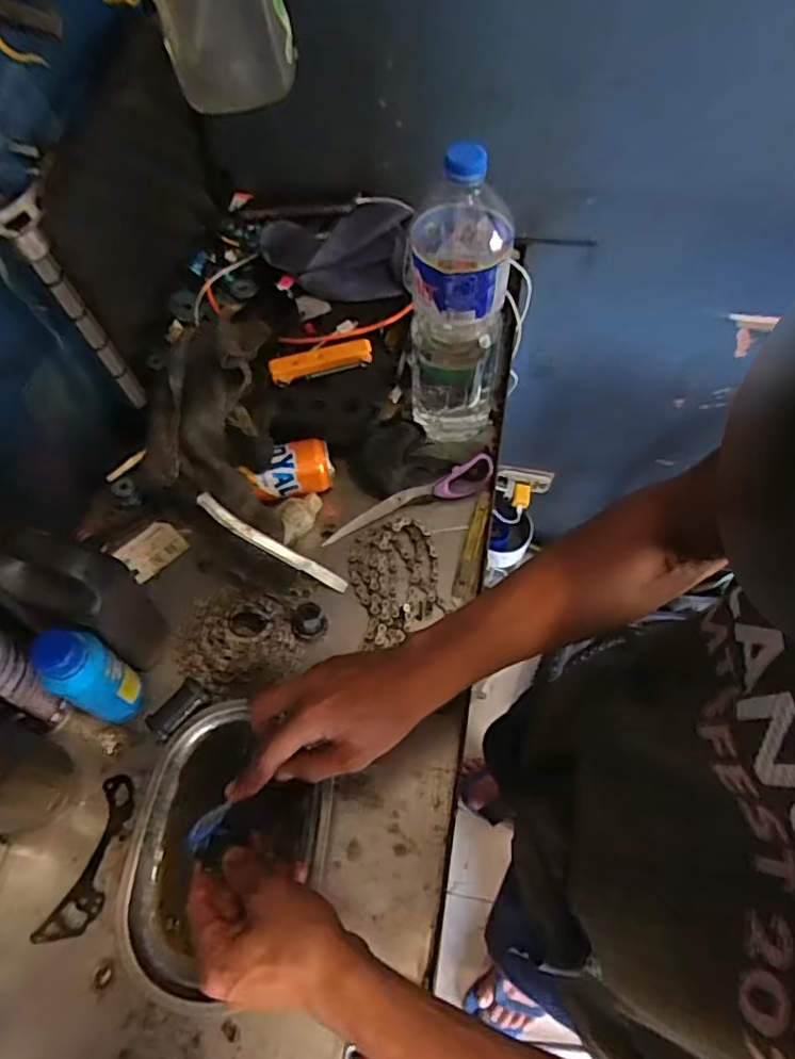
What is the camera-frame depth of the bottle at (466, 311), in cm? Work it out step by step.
Edges: (459, 142), (459, 441)
Physical span parallel to the image plane ~ 28.9 cm
Span in the image = 441 - 142 = 299 px
Focal length ~ 620 px
Distance from the camera = focal length * physical span / span in the image = 620 * 28.9 / 299 = 59.9 cm
